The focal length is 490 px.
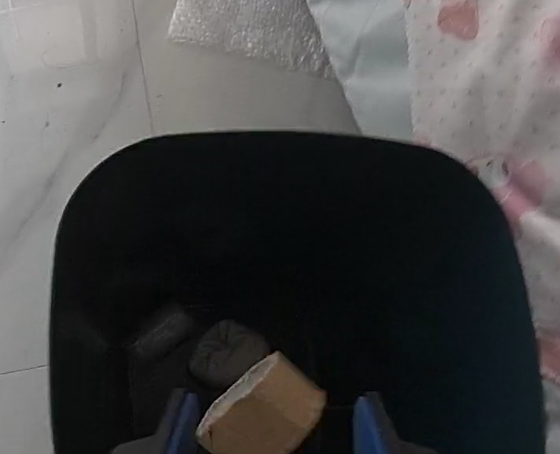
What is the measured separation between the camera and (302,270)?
387 millimetres

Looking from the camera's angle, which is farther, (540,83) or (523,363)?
(523,363)

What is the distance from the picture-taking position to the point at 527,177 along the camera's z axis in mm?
219

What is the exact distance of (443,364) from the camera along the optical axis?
28.9 cm

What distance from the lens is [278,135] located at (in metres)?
0.21

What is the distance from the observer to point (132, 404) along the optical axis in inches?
15.12

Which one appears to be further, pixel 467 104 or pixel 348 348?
pixel 348 348

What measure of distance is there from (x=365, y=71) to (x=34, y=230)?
34.5cm

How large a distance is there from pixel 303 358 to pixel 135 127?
1.001ft

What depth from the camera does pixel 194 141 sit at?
20.3 centimetres

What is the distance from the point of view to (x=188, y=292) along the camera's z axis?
0.42m

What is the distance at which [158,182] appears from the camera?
209 mm

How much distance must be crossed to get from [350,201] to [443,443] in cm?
16.7

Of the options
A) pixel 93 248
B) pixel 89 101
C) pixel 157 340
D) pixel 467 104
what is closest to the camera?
pixel 93 248

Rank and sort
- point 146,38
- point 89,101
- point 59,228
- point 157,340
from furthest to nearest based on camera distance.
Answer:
point 146,38 > point 89,101 > point 157,340 > point 59,228

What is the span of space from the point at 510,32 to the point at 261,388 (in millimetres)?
208

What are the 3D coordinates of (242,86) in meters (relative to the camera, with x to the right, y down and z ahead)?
(-0.044, -0.168, 0.563)

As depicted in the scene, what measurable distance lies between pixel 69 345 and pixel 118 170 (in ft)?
0.24

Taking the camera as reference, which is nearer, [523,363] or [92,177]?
[92,177]

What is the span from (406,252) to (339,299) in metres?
0.12

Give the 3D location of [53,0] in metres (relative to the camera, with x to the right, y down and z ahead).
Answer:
(-0.298, -0.312, 0.548)

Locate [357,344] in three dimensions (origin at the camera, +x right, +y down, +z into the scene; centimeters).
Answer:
(6.6, 9.9, 40.1)

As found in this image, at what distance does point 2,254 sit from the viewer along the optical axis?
0.43 m
